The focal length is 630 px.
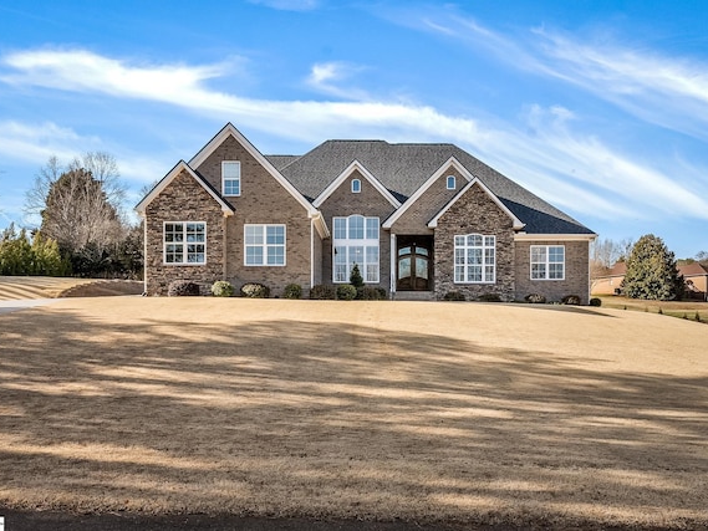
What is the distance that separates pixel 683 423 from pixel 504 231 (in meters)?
20.8

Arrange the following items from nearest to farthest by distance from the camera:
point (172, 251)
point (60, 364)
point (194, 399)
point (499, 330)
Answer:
point (194, 399)
point (60, 364)
point (499, 330)
point (172, 251)

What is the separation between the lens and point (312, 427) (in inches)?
374

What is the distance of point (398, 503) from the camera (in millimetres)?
6324

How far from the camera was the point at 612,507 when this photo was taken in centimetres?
636

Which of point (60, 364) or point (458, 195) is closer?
point (60, 364)

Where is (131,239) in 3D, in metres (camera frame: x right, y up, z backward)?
(-18.65, 2.19, -52.76)

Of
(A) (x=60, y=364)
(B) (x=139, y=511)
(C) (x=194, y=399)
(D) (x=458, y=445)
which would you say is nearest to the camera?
(B) (x=139, y=511)

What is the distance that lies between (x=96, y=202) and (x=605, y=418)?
5434 cm

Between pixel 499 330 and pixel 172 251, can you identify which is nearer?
pixel 499 330

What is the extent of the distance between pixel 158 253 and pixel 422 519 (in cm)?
2486

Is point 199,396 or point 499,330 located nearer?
point 199,396

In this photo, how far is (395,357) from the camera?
15445 millimetres

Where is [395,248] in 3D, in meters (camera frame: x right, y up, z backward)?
(2.12, 0.90, -32.42)

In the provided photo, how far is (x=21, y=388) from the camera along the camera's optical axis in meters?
11.3

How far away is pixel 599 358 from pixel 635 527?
1136cm

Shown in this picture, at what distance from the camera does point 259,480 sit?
6.93 m

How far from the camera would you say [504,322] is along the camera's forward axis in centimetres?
2130

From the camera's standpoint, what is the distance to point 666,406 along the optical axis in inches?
475

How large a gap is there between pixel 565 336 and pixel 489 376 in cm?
665

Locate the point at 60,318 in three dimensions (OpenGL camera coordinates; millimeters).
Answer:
(-8635, -1573, -18547)

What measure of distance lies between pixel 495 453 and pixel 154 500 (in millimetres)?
4312

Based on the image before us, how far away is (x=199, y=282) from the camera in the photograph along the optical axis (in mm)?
28532
